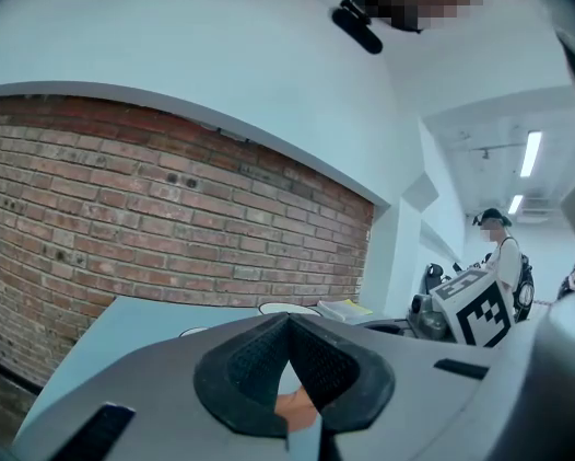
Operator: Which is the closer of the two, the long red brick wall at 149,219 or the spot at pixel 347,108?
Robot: The long red brick wall at 149,219.
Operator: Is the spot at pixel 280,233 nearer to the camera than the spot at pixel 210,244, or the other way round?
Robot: The spot at pixel 210,244.
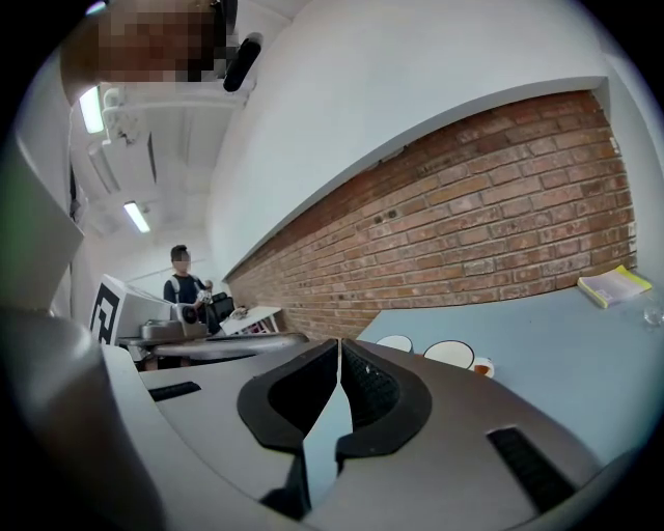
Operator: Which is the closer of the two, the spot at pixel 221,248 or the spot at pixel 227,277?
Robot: The spot at pixel 221,248.
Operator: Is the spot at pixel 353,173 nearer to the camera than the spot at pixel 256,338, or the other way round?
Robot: The spot at pixel 256,338.
